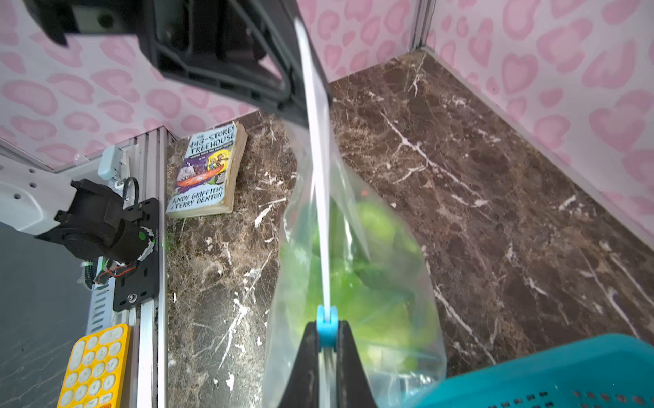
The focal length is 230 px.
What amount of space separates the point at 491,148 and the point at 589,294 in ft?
0.828

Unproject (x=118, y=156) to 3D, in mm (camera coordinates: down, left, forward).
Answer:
(-98, 458, 506)

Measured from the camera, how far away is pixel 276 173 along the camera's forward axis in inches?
18.64

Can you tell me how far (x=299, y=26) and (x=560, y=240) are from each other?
46.2 centimetres

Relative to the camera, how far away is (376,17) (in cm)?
58.1

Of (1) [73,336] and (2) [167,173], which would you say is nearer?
(1) [73,336]

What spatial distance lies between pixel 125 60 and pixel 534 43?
0.786 meters

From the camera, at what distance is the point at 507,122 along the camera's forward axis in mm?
462

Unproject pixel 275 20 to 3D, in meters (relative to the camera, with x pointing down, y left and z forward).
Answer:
(-0.058, 0.017, 0.077)

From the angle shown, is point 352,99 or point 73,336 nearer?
point 73,336

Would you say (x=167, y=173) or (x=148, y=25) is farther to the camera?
(x=167, y=173)

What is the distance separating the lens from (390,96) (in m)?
0.540

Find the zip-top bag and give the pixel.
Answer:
[382, 300]

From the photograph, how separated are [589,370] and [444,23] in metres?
0.665

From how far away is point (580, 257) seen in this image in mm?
330

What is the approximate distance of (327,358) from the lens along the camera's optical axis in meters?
0.086

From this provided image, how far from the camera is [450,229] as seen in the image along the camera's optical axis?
1.226 ft

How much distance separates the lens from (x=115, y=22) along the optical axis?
0.095 m
